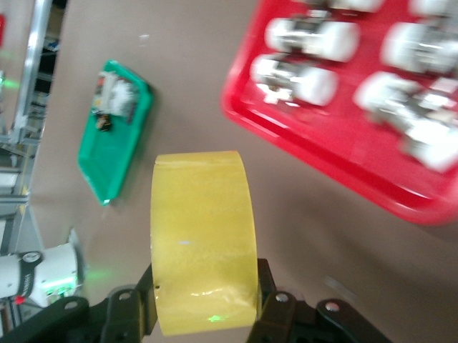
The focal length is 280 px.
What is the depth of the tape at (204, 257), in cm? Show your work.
True span ~ 4.8 cm
Edges: (151, 246), (255, 238)
Span in pixels = sqrt((255 - 151)**2 + (246 - 238)**2) = 104 px
Distance = focal length * true span / span in pixels = 280 * 4.8 / 104 = 12.9 cm
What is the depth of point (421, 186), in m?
0.276
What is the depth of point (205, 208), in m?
0.133
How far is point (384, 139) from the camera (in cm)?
30.4
